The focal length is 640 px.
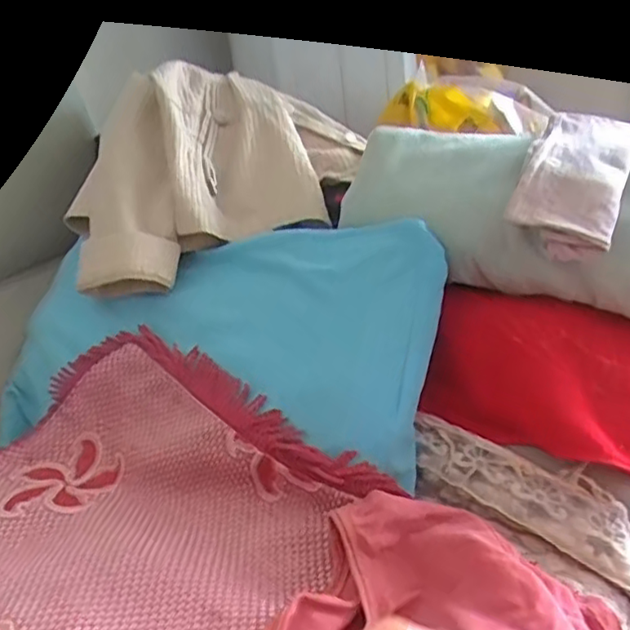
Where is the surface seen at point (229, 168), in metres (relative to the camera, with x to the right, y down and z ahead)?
(-0.100, -0.172, 0.749)

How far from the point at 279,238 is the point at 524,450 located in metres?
0.315

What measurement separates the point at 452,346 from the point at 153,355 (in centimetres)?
30.0

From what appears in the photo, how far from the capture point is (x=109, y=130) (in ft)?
2.469

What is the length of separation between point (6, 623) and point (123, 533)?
4.47 inches

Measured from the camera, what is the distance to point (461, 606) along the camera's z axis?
0.412m

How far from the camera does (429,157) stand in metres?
0.724

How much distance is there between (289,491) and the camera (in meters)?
0.560

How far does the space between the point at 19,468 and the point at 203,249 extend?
0.979ft

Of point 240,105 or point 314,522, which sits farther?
point 240,105

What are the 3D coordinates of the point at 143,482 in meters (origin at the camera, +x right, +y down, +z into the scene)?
(-0.164, 0.161, 0.612)

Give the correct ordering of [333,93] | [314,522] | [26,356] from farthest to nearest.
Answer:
[333,93]
[26,356]
[314,522]

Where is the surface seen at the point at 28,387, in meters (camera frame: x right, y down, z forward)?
(-0.340, 0.086, 0.757)

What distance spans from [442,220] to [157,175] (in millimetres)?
336

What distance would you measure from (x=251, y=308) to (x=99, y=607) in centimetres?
31.1

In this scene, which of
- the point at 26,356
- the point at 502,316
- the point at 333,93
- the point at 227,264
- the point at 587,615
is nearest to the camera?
the point at 587,615

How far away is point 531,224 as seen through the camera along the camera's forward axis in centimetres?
56.2

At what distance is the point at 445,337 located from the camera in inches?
23.95

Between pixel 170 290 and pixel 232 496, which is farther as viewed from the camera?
pixel 170 290

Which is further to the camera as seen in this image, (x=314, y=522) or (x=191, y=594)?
(x=314, y=522)

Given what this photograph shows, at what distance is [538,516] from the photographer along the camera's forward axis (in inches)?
20.24

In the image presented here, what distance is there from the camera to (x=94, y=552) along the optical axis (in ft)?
1.712

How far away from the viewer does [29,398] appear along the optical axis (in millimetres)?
758
